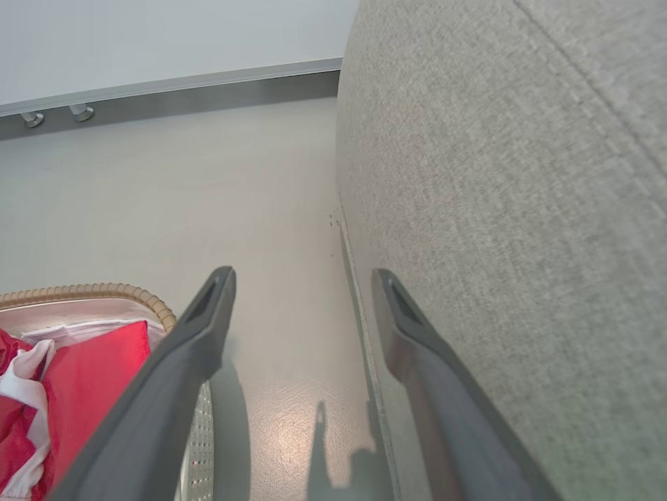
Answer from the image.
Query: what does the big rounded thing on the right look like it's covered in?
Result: It looks covered in a woven grey fabric with a stitched seam.
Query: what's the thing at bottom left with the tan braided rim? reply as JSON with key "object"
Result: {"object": "basket"}
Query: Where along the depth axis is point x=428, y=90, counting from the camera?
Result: About 143 mm.
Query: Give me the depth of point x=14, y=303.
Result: About 243 mm.
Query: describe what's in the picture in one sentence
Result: Two dark gripper fingers point over a shiny grey floor, with a large grey upholstered piece on the right, a basket of red and white cloth at lower left, and a white panel on short metal legs at the top.
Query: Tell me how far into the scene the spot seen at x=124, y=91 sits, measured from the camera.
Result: About 505 mm.
